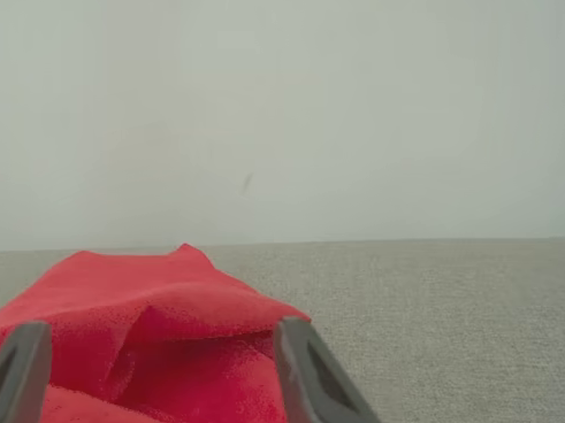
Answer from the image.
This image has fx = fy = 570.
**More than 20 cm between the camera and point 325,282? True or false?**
true

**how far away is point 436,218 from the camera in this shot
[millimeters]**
581 mm, roughly.

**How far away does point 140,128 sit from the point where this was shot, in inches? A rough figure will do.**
About 22 in from the camera.

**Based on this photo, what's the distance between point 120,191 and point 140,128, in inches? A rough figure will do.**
My estimate is 3 in.

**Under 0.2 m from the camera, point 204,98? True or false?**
false

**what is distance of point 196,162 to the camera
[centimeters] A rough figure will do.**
58 cm or so.

